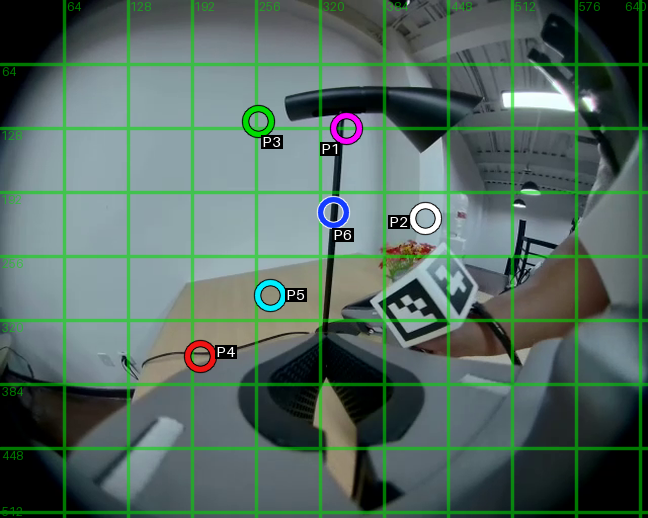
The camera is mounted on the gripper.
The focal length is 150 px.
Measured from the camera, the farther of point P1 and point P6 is point P1.
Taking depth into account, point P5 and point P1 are 38.2 inches apart.
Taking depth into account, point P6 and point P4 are 14.2 inches apart.
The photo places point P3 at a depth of 20.1 inches.
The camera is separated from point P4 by 8.6 inches.
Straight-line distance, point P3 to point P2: 45.4 inches.
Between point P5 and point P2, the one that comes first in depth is point P5.
